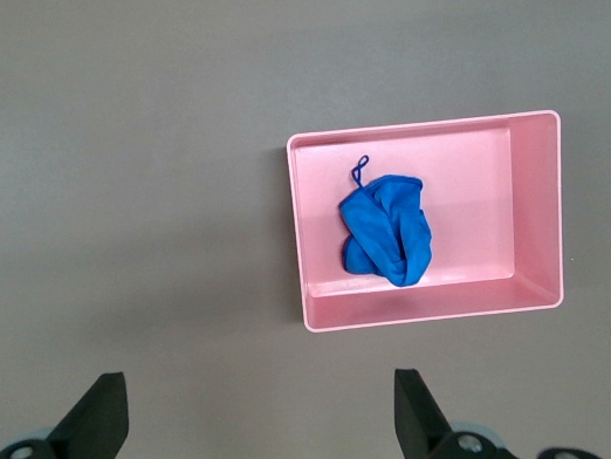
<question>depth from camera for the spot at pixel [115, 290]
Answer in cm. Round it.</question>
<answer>about 64 cm</answer>
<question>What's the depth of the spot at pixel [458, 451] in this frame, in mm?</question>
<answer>about 105 mm</answer>
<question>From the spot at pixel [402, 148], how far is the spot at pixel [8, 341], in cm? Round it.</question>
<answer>about 63 cm</answer>
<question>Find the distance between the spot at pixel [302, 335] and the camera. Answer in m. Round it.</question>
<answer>about 0.66 m</answer>
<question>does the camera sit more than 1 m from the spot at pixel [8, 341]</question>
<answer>no</answer>
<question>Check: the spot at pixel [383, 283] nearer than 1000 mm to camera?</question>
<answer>yes</answer>
